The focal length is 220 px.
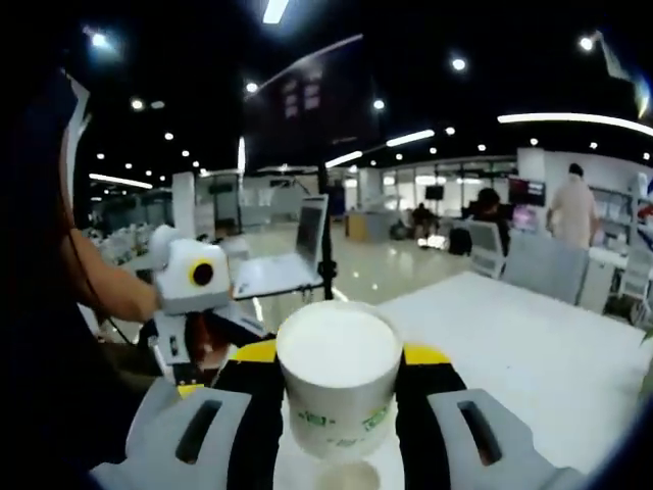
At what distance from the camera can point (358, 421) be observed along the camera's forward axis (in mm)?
75

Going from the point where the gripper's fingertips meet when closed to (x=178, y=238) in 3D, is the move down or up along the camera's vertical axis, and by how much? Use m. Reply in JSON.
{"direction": "up", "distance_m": 0.065}

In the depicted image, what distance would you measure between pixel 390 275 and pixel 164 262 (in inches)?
135.12

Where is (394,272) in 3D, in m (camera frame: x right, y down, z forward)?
(0.975, 0.406, 3.545)

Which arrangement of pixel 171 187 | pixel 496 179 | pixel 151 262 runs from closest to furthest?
pixel 151 262
pixel 496 179
pixel 171 187

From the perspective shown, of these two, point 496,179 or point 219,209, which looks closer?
point 496,179

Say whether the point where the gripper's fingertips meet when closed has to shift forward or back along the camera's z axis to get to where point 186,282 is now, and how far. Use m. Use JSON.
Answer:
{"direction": "forward", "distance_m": 0.026}

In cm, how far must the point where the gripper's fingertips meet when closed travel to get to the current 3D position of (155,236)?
20.0

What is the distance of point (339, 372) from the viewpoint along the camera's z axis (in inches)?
2.81

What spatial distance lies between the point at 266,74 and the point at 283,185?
4.603m

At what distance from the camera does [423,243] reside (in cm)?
502.1

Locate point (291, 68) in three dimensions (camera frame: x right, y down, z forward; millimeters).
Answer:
(-151, -597, 524)

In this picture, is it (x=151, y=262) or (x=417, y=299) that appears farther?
(x=417, y=299)

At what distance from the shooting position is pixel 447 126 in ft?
11.655

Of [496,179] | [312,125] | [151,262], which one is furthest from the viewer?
[496,179]

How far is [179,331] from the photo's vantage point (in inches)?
5.70

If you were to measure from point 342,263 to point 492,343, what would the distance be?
3604mm

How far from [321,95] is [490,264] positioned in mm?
2003

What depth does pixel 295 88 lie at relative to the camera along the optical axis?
0.537 metres

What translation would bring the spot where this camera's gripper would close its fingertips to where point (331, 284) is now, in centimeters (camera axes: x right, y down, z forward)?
(-3.2, 8.2, 68.3)

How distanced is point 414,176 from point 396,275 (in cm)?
368.6

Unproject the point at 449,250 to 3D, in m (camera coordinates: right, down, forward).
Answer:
(2.376, 0.055, 4.119)

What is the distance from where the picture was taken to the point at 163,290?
0.471 feet

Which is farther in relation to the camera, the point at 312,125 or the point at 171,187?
the point at 171,187

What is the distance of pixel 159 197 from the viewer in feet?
16.015

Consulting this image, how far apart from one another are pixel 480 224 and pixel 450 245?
259.7cm

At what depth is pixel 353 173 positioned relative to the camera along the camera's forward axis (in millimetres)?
6104
